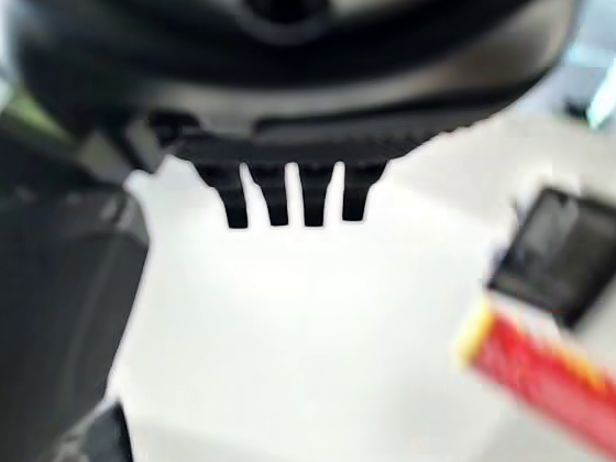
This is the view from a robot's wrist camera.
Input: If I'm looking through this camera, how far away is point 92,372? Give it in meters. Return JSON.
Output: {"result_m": 0.077}
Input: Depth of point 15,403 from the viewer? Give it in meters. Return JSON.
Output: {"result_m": 0.066}
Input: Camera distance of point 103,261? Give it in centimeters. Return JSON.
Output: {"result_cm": 7.1}
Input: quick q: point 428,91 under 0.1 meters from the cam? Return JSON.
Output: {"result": true}
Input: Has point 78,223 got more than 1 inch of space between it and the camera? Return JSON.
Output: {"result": true}
